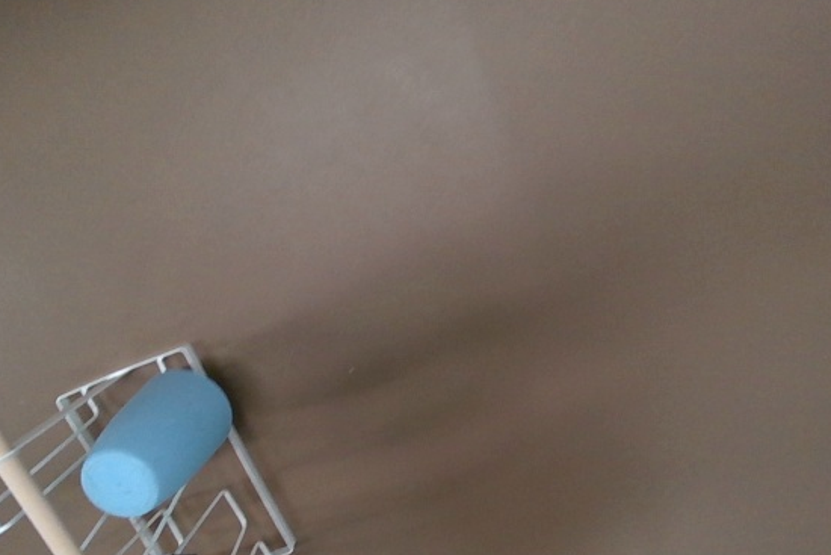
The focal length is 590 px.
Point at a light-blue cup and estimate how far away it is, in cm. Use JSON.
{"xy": [156, 443], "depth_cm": 39.5}
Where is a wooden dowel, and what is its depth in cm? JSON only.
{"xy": [52, 525], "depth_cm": 37.8}
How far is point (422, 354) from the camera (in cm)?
51.8
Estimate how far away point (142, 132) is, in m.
0.46
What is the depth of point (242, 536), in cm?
56.5
